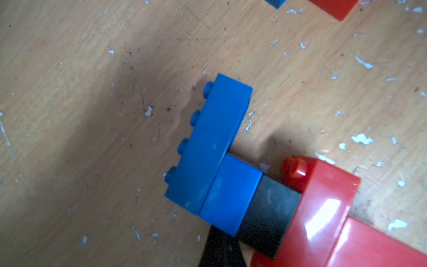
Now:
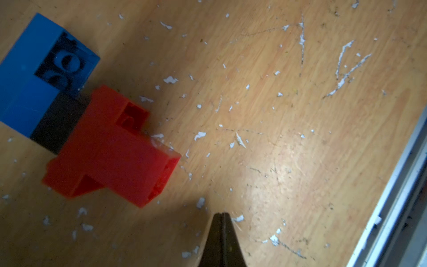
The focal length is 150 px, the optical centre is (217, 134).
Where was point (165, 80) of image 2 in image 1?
[358, 139]
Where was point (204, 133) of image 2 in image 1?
[407, 224]
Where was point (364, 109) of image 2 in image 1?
out of view
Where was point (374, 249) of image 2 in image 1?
out of view
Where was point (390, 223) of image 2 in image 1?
out of view
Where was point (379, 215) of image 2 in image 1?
out of view
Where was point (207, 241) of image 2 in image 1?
on the gripper
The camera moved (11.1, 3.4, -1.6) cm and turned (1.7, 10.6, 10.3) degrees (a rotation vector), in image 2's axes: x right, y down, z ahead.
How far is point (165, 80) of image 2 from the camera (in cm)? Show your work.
Match in image 1: (358, 139)
Lens distortion: small
Without the rotation = (358, 139) rotated by (-1.7, -10.6, -10.3) degrees = (312, 123)
Disparity in x = 312 − 165 = 147 px
Pixels from centre = 312 − 217 = 95 px
Depth = (focal length × move right − pixels from centre × move ahead) ÷ disparity = (150 × 11.1 − 95 × (-1.6)) ÷ 147 = (1665 − (-152)) ÷ 147 = 1817 ÷ 147 = 12.4 cm
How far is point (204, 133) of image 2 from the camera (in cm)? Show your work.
Match in image 1: (407, 224)
Lens distortion: small, but non-square pixels can throw off triangulation
Estimated depth ≈ 12.2 cm
